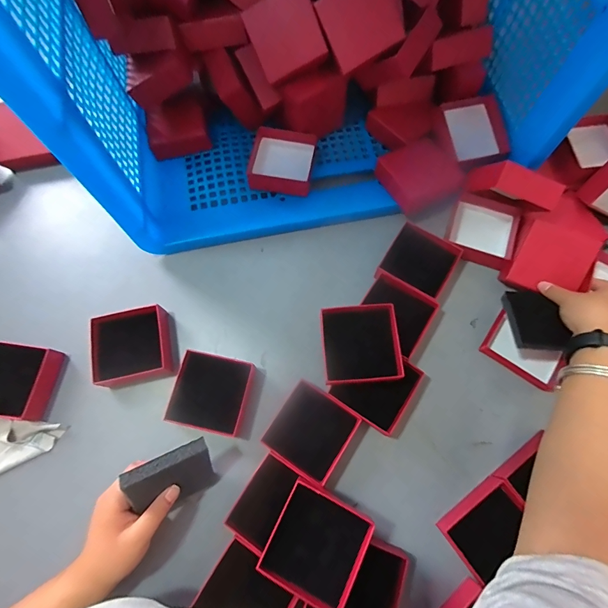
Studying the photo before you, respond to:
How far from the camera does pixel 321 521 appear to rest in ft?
1.17

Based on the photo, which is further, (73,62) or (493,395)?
(493,395)

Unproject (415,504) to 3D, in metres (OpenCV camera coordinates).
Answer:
(0.130, 0.234, 0.416)

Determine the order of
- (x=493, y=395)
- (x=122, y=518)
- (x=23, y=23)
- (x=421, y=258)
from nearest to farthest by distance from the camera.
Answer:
(x=23, y=23) < (x=122, y=518) < (x=493, y=395) < (x=421, y=258)

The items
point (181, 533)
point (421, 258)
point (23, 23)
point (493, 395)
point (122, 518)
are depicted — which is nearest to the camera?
point (23, 23)

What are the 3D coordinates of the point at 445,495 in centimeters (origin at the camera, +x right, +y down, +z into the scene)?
(16.6, 22.4, 41.9)

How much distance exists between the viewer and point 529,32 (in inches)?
17.48

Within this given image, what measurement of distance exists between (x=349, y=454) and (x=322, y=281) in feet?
0.84

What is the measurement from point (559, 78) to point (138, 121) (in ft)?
1.80

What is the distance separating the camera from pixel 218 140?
22.26 inches

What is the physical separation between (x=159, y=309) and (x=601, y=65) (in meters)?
0.56

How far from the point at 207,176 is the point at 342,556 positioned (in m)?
0.51

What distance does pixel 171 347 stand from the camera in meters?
0.49

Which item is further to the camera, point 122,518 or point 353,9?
point 353,9

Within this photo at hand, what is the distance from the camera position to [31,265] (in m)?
0.55

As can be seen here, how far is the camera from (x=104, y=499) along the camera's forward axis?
0.37m

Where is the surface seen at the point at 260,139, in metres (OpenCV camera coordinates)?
(-0.065, -0.248, 0.539)

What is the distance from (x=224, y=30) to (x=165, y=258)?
13.02 inches

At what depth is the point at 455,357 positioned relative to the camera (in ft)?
1.54

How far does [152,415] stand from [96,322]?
0.14 m

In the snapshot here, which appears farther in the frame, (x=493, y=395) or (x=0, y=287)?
(x=0, y=287)

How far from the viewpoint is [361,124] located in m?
0.58

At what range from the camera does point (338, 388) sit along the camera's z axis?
1.507 feet
